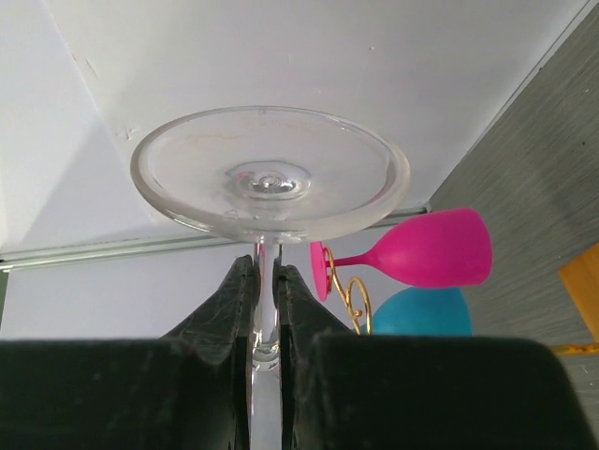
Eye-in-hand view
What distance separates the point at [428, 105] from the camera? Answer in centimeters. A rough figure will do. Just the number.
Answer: 61
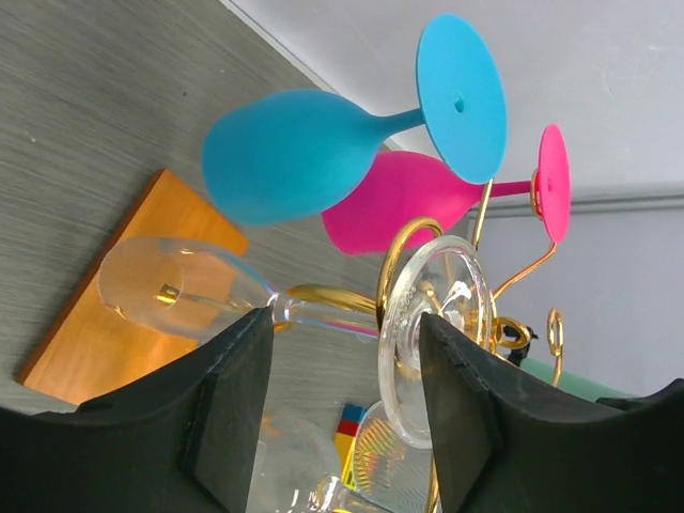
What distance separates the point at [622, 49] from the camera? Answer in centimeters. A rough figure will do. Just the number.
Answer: 51
